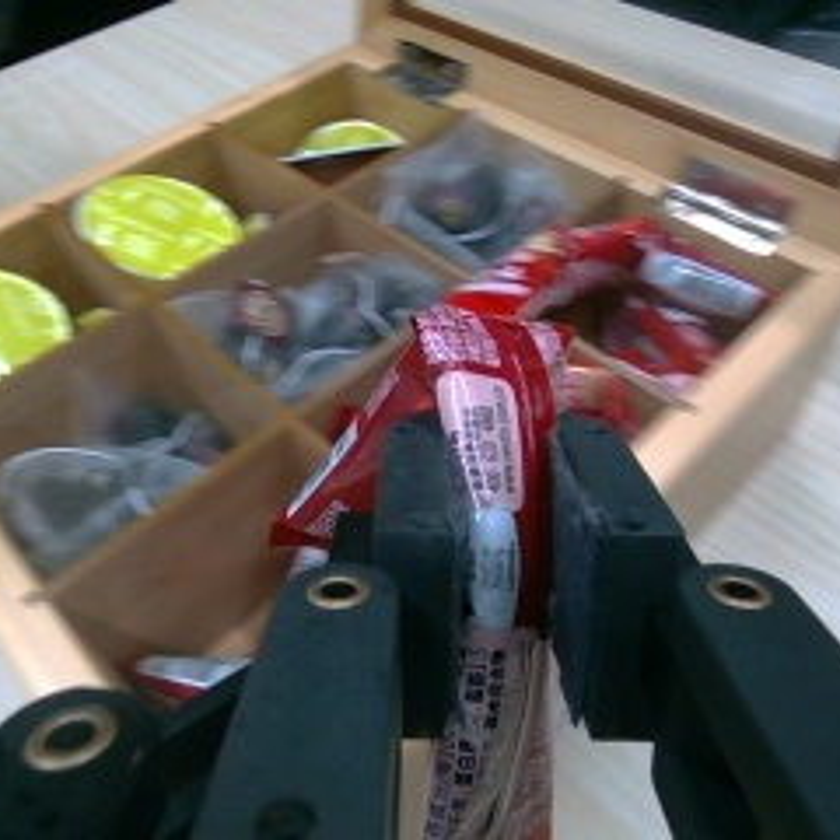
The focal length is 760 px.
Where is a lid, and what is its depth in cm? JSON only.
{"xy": [684, 61], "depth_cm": 45.4}
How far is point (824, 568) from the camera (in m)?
0.238
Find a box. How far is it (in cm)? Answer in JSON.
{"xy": [166, 589], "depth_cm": 18.8}
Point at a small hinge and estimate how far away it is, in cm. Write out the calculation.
Position in the image: (715, 201)
Edges: (678, 182), (786, 232)
Apparent size = √((786 - 678)² + (232 - 182)²) = 119 px
Physical size ≈ 3.8 cm
Depth = focal length · physical size / apparent size = 760 · 3.8 / 119 = 24.3 cm
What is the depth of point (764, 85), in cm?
43.1
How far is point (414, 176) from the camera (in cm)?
25.6
